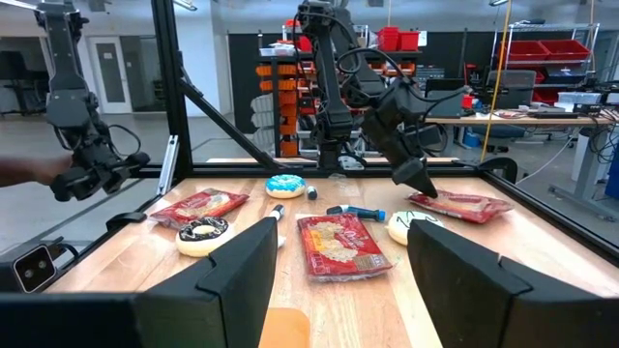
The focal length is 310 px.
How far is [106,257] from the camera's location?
43.8 cm

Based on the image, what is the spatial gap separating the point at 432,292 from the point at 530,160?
4290 mm

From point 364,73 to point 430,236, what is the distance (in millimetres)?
577

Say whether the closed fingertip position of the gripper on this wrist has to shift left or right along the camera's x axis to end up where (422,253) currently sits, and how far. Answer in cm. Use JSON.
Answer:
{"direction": "right", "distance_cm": 2.3}

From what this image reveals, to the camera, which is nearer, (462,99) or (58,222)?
(462,99)

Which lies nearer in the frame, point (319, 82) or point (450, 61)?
point (319, 82)

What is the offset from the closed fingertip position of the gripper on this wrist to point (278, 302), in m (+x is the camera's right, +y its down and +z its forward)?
(-0.048, 0.123, 0.240)

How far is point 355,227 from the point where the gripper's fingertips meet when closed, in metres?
0.38

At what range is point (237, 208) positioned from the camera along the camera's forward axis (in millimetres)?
595

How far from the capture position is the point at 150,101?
16.233 ft

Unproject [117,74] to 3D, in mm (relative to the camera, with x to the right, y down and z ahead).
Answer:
(-3013, -1564, 4817)

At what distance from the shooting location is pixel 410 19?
4565mm

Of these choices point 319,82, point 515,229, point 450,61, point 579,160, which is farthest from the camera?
point 450,61

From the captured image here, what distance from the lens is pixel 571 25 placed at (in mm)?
4199

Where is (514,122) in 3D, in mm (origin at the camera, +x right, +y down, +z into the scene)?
(1408, -369, 2153)

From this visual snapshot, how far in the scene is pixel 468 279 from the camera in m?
0.07

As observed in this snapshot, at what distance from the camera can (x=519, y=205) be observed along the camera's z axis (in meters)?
0.59

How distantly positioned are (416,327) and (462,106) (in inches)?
87.95

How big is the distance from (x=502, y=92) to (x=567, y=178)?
121.2 cm

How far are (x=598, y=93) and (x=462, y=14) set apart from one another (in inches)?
108.20

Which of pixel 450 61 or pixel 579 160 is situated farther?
pixel 450 61

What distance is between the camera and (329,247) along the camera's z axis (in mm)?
425

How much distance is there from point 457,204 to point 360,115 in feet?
0.82

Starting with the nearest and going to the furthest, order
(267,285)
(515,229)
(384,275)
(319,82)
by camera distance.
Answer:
(267,285)
(384,275)
(515,229)
(319,82)

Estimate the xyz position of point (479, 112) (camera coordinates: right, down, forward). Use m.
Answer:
(1.259, -0.471, 2.330)

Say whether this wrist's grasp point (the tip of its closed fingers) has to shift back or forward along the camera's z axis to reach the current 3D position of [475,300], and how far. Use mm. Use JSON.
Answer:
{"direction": "back", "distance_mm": 40}

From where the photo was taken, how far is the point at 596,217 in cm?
237.7
